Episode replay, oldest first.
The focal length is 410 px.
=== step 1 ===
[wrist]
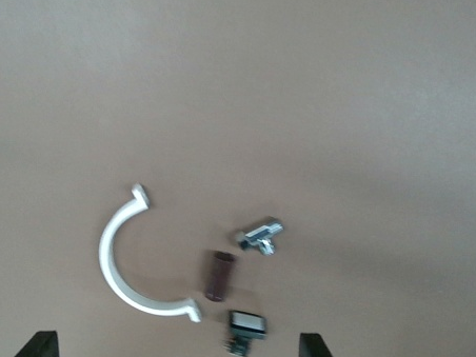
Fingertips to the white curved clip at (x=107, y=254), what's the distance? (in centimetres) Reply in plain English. It's 39 centimetres.
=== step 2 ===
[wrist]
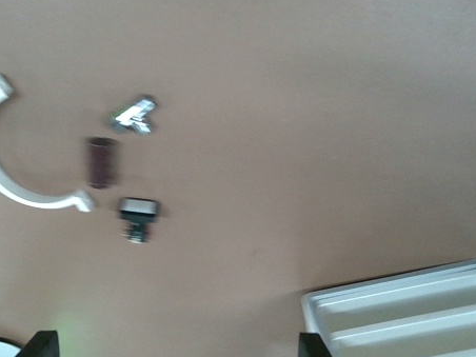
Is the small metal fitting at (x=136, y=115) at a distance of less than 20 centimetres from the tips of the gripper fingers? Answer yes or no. no
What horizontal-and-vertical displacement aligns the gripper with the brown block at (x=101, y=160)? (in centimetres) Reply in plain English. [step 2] Shift it 12 centimetres left and 8 centimetres up.
